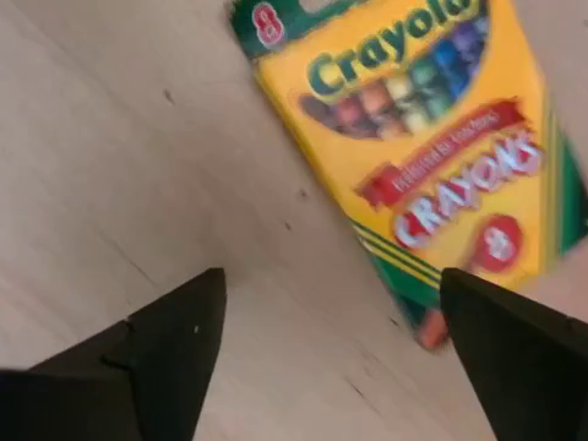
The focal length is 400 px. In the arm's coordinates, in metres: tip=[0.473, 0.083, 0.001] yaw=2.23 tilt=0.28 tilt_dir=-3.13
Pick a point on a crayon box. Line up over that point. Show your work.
Crayon box: at (419, 141)
Where the gripper would land: (329, 274)
Gap right in the image ≈ 0.026 m
Gap up in the image ≈ 0.040 m
Image right, in the arm's axes = (cos(yaw), sin(yaw)) = (cos(2.23), sin(2.23)) = (-0.612, 0.790)
Image up, in the arm's axes = (-sin(yaw), cos(yaw)) = (-0.790, -0.612)
Move = gap right × image right + gap up × image up = 0.026 × (-0.612, 0.790) + 0.040 × (-0.790, -0.612) = (-0.048, -0.004) m
Target = tip + move = (0.473, 0.083) + (-0.048, -0.004) = (0.425, 0.079) m
Length of the move = √((-0.048)² + (-0.004)²) = 0.048 m
Already lined up (within 0.02 m)? 0.048 ≥ 0.02, so no
